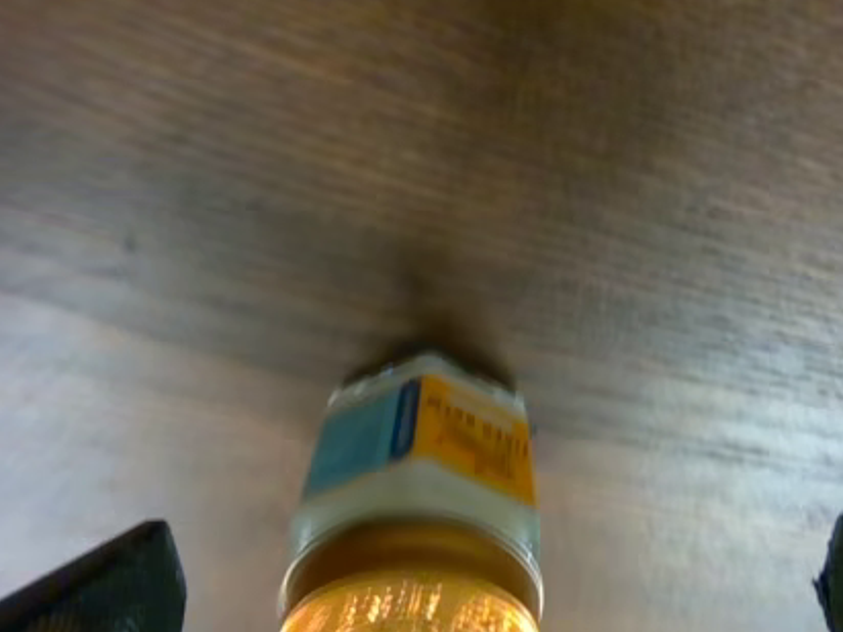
- Left or right: which way must the jaws travel to line up with the container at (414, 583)?
= left
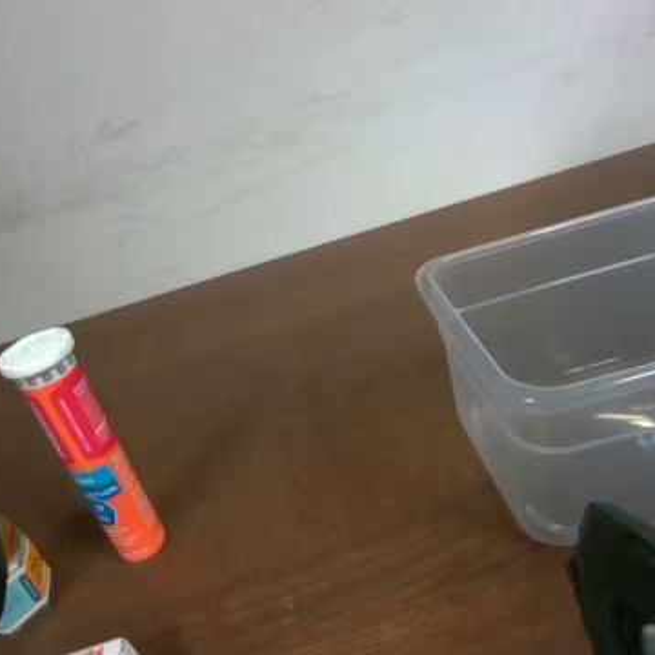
- Left or right: which way must the jaws travel to line up with the white cap?
= left
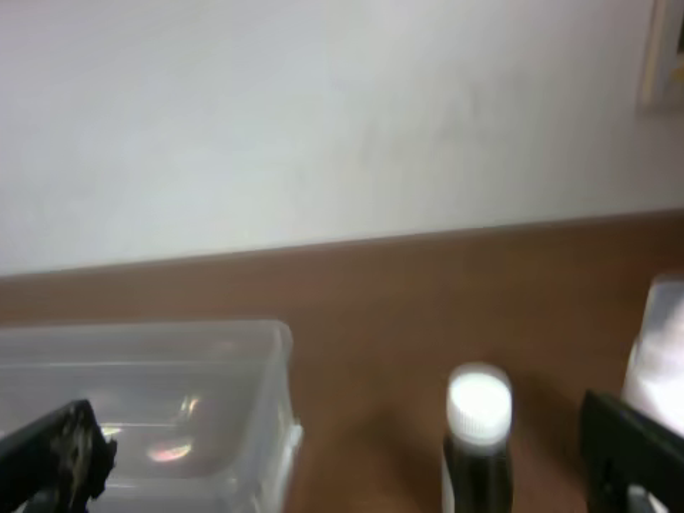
- Left or right: which way must the jaws travel to line up with the small dark bottle?
= right
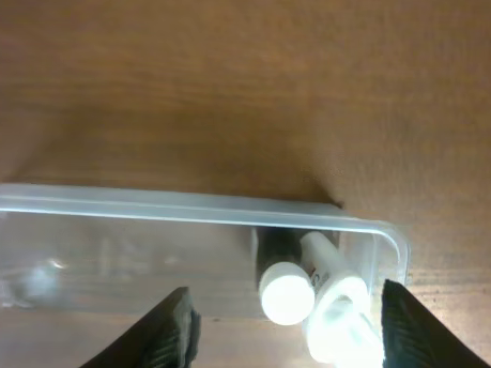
- Left or right: which way must the jaws travel to line up with the container at (63, 258)?
= left
